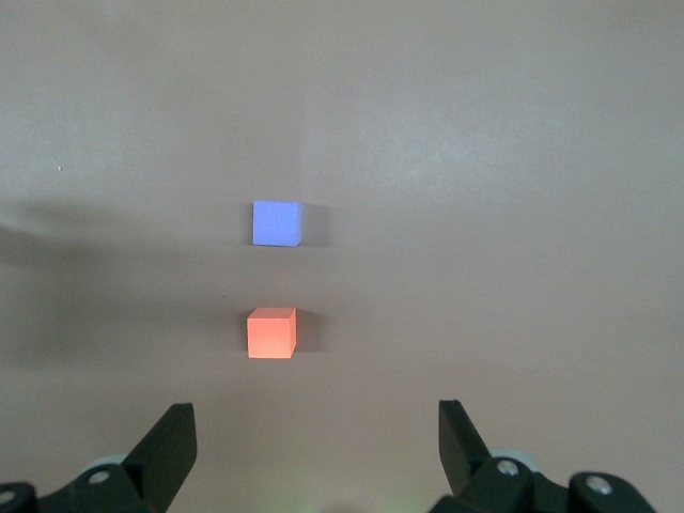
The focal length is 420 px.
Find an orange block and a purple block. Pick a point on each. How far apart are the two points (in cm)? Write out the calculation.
Orange block: pixel (273, 332), depth ≈ 59.2 cm
Purple block: pixel (275, 223), depth ≈ 56.6 cm
Difference across the image ≈ 15.4 cm
Depth difference = 59.2 - 56.6 = 2.6 cm
Total distance = sqrt(difference across the image^2 + depth difference^2) = sqrt(15.4^2 + 2.6^2) = 15.6 cm
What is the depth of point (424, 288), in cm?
63.4
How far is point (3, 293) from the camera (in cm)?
65.7
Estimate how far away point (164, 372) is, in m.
0.671
